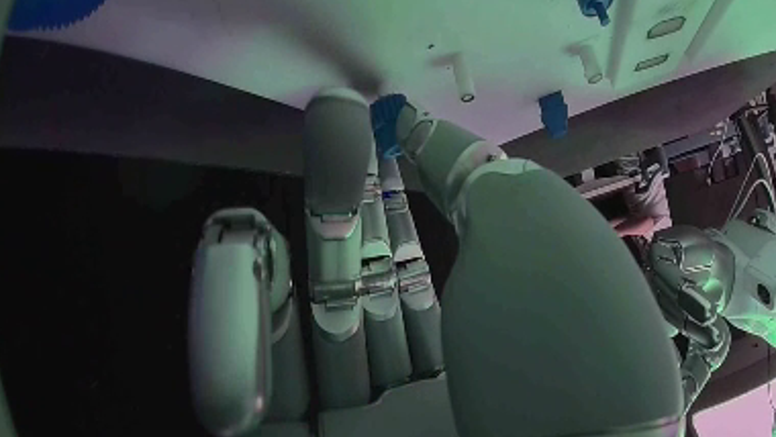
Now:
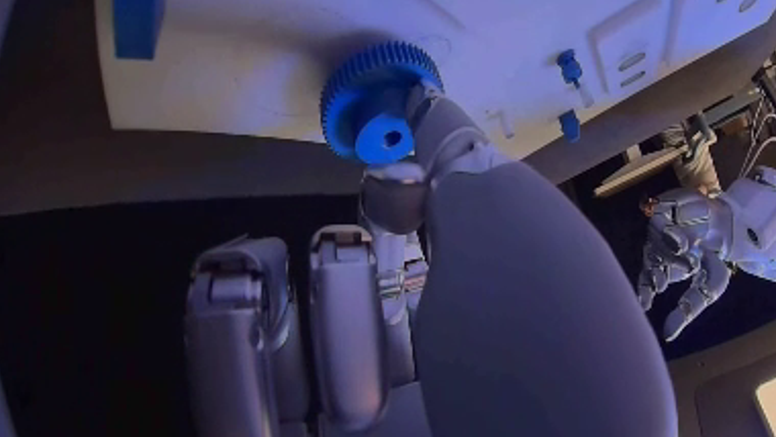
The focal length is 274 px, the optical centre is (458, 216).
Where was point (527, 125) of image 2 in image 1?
[496, 97]
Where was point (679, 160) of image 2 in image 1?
[631, 188]
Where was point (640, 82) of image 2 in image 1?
[654, 74]
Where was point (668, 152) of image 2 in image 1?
[621, 179]
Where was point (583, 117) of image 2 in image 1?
[573, 106]
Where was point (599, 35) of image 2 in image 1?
out of view
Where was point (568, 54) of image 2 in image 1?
out of view
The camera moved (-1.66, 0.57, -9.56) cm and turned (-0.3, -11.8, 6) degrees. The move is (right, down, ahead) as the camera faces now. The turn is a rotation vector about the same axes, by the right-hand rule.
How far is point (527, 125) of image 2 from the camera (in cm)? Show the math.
Same point in image 1: (496, 97)
Lens distortion: too large to triangulate
Estimated depth ≈ 25.7 cm
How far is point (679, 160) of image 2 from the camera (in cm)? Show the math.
Same point in image 1: (631, 188)
Lens distortion: too large to triangulate
Estimated depth ≈ 131.4 cm
